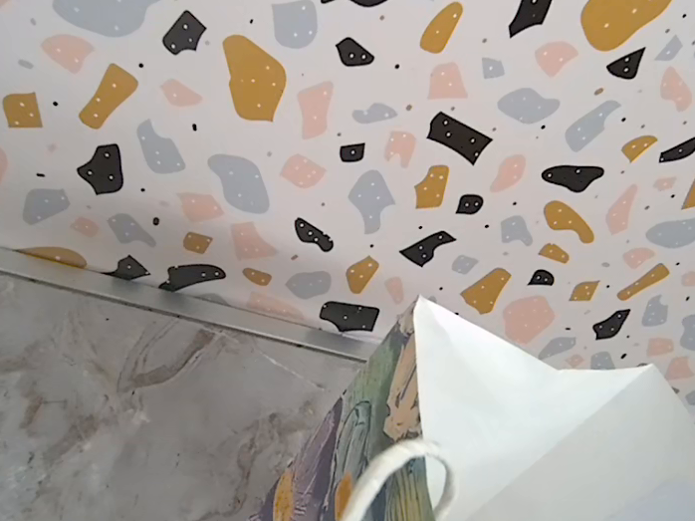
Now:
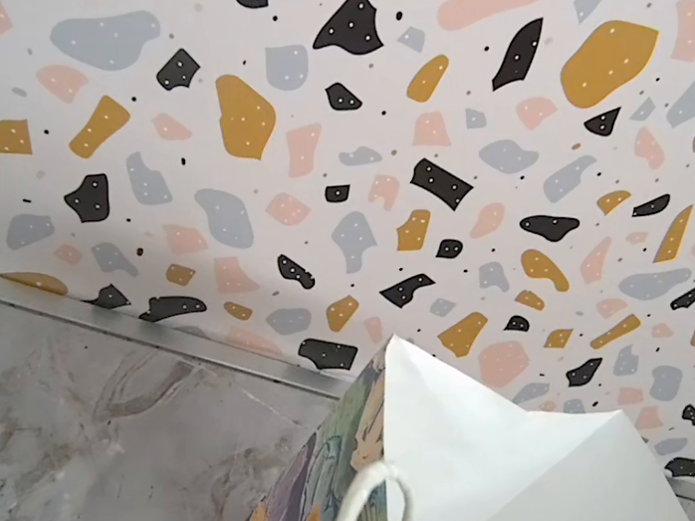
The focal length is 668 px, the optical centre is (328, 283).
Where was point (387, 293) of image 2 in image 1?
[407, 252]
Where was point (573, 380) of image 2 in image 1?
[599, 332]
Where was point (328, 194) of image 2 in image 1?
[343, 154]
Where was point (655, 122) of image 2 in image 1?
[682, 61]
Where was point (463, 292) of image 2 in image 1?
[485, 248]
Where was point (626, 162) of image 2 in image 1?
[652, 106]
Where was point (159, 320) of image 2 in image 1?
[179, 289]
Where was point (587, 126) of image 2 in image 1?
[610, 69]
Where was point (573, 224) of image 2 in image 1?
[597, 173]
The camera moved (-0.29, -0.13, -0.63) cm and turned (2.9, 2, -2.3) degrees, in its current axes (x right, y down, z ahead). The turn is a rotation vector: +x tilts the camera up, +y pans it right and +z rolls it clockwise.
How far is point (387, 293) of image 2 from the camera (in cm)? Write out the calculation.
Match in image 1: (407, 252)
Lens distortion: small
Without the rotation = (407, 252) rotated by (-2.9, -2, 2.3) degrees = (384, 289)
Parallax in y = 289 - 293 = -4 px, too small to triangulate
Depth ~ 58.6 cm
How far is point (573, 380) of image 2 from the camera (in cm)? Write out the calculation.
Match in image 1: (599, 332)
Lens distortion: small, but non-square pixels can throw off triangulation
Depth ~ 69.1 cm
